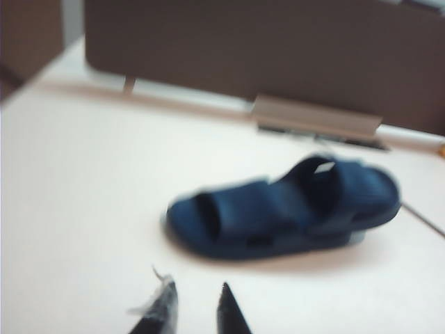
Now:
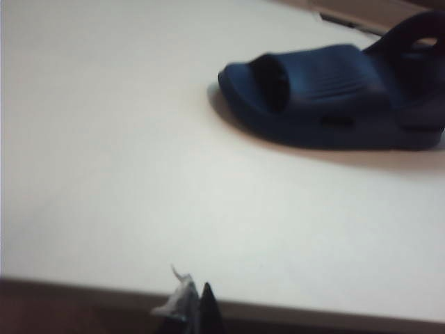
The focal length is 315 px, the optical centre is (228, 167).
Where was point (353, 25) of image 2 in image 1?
[285, 130]
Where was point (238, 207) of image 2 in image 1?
[181, 331]
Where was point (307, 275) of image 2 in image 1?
out of view
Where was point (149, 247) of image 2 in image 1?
out of view
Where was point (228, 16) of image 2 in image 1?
[180, 140]
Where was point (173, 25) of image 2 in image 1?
[133, 158]
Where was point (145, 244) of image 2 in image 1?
out of view
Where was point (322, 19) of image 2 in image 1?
[259, 128]
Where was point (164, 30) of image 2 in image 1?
[126, 164]
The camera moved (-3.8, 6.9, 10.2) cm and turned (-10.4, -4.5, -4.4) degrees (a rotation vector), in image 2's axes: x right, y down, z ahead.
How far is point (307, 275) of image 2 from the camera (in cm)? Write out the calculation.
In image 1: out of view, so can't triangulate
Depth ≈ 21.4 cm
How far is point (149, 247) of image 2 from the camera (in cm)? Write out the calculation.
In image 1: out of view, so can't triangulate
Depth ≈ 20.0 cm
